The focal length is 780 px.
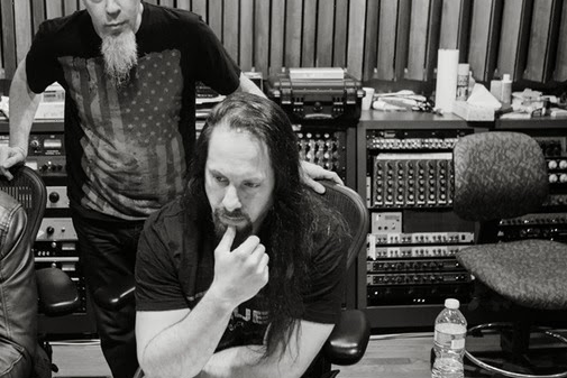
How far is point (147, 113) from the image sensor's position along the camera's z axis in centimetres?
279

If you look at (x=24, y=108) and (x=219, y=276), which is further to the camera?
(x=24, y=108)

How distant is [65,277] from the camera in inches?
95.9

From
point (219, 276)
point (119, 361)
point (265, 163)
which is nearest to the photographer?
point (219, 276)

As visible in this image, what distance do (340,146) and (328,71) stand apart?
1.25 ft

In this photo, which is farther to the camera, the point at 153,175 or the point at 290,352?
the point at 153,175

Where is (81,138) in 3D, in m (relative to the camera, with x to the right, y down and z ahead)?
(-0.75, -0.19, 2.84)

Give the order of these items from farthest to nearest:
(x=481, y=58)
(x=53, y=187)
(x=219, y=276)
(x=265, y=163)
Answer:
1. (x=481, y=58)
2. (x=53, y=187)
3. (x=265, y=163)
4. (x=219, y=276)

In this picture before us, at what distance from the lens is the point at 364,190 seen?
3937mm

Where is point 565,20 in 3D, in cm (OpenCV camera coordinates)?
(155, -93, 443)

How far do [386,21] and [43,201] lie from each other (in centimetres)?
251

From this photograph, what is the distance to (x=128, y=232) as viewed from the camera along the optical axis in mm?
2821

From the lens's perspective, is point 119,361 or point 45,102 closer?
point 119,361

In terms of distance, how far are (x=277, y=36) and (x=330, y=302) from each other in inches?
103

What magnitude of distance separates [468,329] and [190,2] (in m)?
2.24

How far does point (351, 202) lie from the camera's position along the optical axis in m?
2.31

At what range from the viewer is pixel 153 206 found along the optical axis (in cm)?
283

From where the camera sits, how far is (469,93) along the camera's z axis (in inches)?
170

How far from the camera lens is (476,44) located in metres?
4.44

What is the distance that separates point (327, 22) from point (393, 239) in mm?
1236

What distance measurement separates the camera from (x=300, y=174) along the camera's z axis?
6.62ft

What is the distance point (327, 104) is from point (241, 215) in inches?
80.3

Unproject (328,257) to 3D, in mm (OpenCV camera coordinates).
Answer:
(108, 168, 1948)
